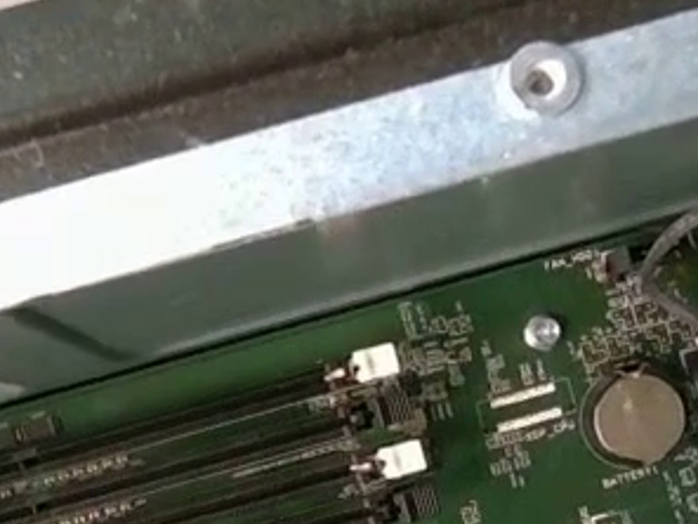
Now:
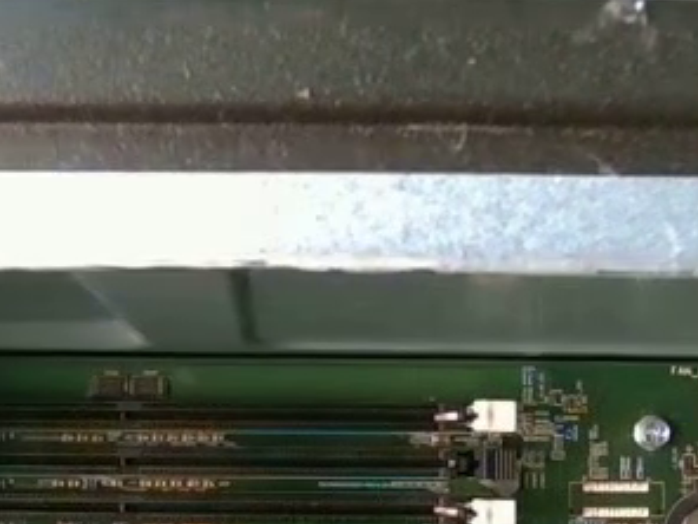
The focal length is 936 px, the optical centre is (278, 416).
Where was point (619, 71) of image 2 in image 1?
[171, 41]
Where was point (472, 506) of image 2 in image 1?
[380, 456]
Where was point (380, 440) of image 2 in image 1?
[279, 416]
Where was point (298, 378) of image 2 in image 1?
[182, 379]
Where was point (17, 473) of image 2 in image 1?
out of view
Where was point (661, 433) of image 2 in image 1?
[551, 330]
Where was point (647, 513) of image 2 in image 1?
[560, 412]
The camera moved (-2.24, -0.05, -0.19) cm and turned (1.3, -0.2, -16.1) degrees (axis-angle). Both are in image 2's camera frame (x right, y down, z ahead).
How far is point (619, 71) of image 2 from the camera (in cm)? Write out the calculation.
Match in image 1: (171, 41)
Lens distortion: small
Without the rotation = (171, 41) rotated by (-1.3, 0.2, 16.1) degrees = (279, 51)
Parallax in x = 279 - 619 = -340 px
Pixels from centre = 279 - 278 = 1 px
Depth = (focal length * move right - pixels from centre * move ahead) / parallax = (936 * (-2.24) - 1 * (-0.19)) / (-340) = (-2096.64 - (-0.19)) / (-340) = -2096.45 / (-340) = 6.2 cm
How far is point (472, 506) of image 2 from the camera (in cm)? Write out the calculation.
Match in image 1: (380, 456)
Lens distortion: small
Without the rotation = (380, 456) rotated by (-1.3, 0.2, 16.1) degrees = (365, 504)
Parallax in x = 365 - 472 = -107 px
Pixels from centre = 365 - 278 = 87 px
Depth = (focal length * move right - pixels from centre * move ahead) / parallax = (936 * (-2.24) - 87 * (-0.19)) / (-107) = (-2096.64 - (-16.53)) / (-107) = -2080.11 / (-107) = 19.4 cm
